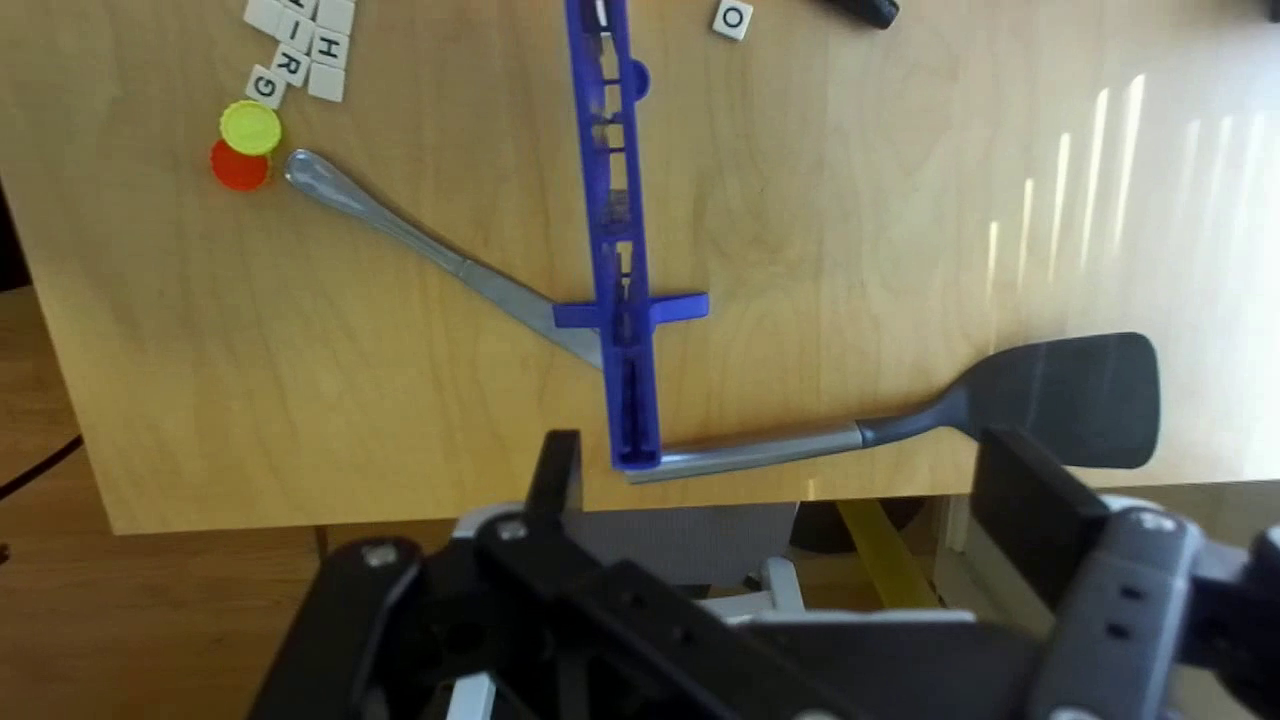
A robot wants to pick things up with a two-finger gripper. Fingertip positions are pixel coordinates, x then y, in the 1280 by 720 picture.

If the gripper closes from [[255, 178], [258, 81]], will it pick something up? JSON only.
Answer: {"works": false, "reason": "finger_hits_object"}

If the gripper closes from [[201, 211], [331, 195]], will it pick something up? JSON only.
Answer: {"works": false, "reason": "misses"}

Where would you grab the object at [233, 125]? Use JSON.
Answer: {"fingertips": [[234, 200], [258, 82]]}

